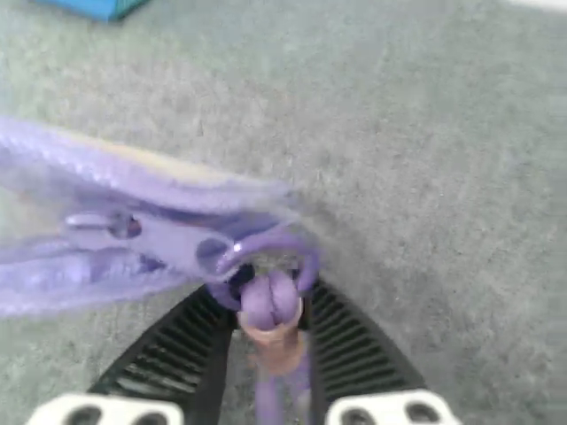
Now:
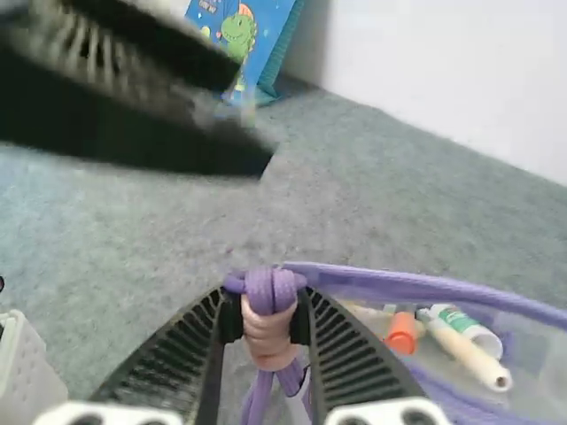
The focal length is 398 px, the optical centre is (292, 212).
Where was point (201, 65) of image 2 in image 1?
moved
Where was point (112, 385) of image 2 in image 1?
on the gripper
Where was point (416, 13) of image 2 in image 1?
out of view
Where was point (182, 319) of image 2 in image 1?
on the gripper
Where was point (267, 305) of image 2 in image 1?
moved
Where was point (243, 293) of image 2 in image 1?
moved
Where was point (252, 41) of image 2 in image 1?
out of view
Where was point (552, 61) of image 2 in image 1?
out of view
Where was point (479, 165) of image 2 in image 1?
[440, 30]
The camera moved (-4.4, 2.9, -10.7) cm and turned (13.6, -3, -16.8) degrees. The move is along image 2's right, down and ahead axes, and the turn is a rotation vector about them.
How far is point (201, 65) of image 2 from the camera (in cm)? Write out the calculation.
Match in image 1: it moved, so can't triangulate
Depth by eye ≈ 13.2 cm
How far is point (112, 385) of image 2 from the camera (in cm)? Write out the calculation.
Match in image 1: it moves with the camera, so can't triangulate
Depth by eye ≈ 7.9 cm
